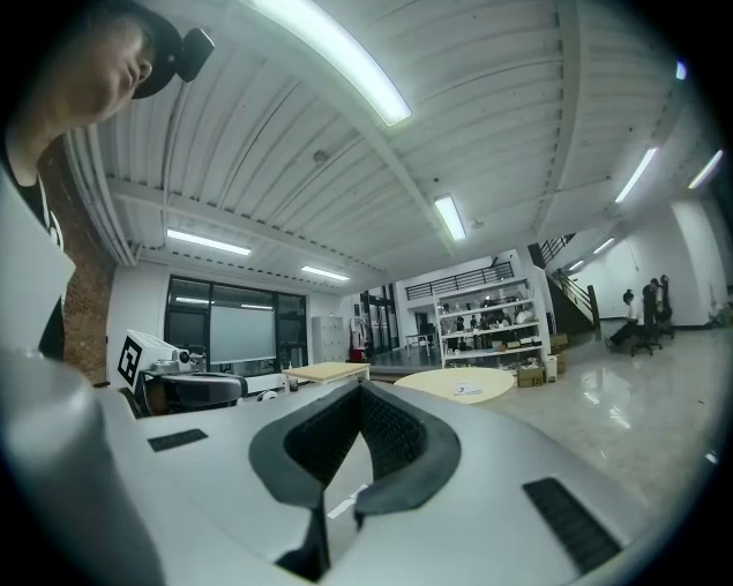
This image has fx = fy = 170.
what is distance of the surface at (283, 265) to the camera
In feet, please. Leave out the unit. 12.5
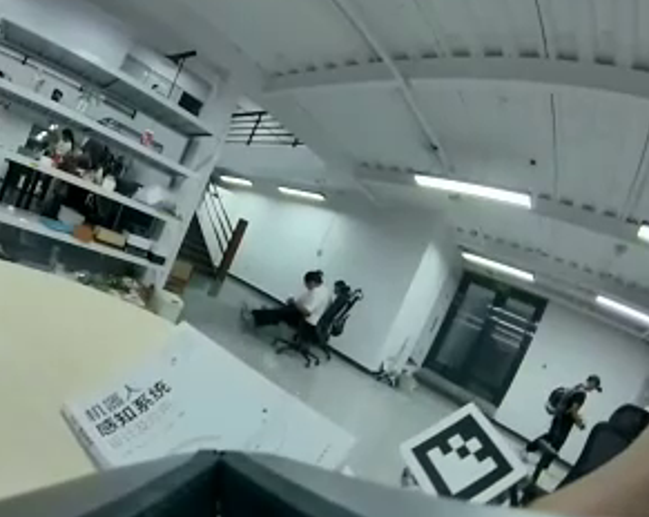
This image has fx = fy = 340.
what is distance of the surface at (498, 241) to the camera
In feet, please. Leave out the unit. 18.3
